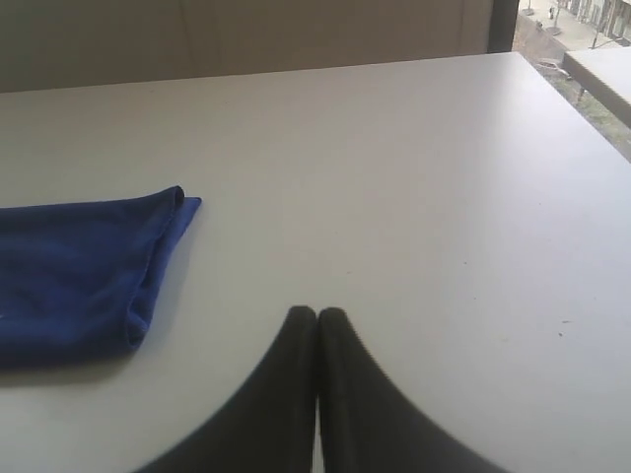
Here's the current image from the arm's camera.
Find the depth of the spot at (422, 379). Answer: It's 29.3 cm away.
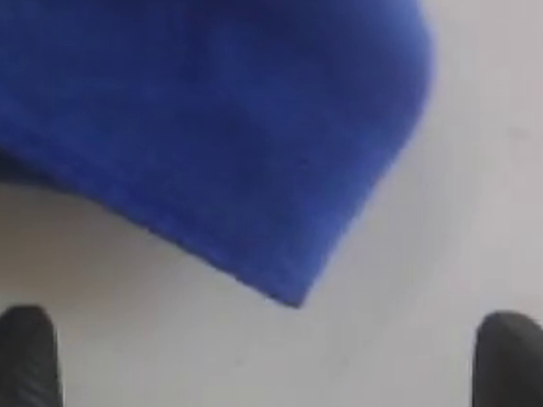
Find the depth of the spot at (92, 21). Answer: It's 17.9 cm away.
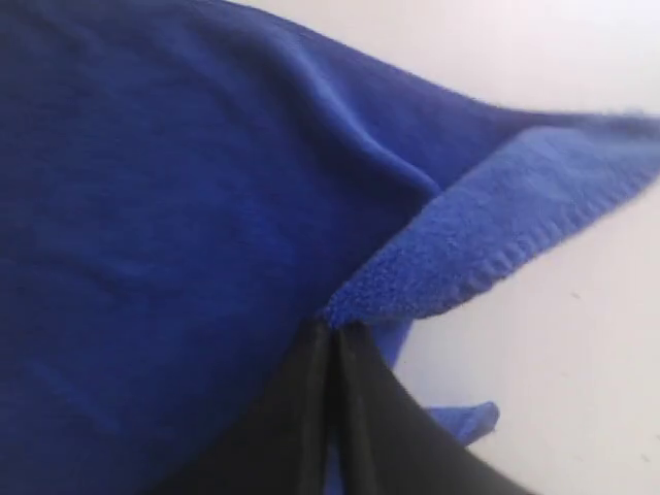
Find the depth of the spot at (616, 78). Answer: It's 23.0 cm away.
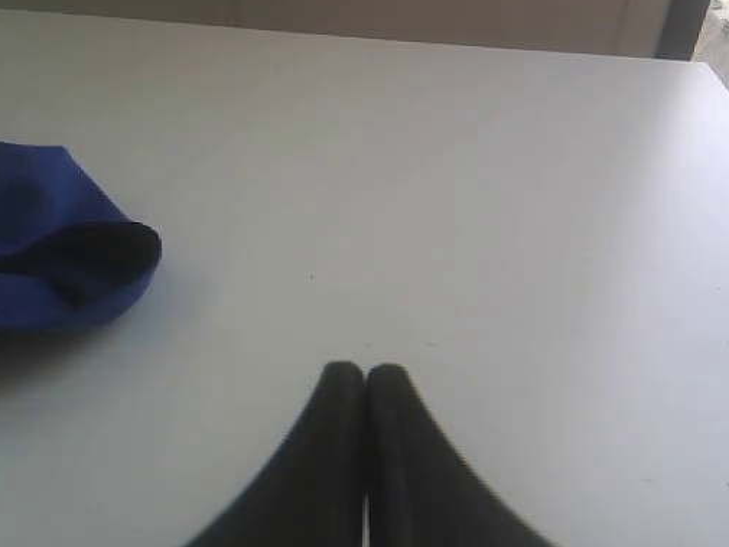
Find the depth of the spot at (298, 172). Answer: It's 49.7 cm away.
